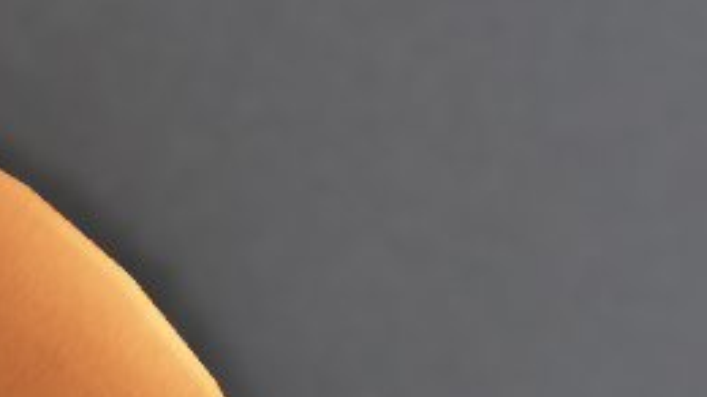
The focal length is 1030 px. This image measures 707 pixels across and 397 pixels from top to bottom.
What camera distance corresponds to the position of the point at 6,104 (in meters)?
0.198

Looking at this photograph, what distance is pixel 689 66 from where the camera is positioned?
0.660ft

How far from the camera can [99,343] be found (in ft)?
0.594

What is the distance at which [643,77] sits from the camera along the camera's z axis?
20.1cm
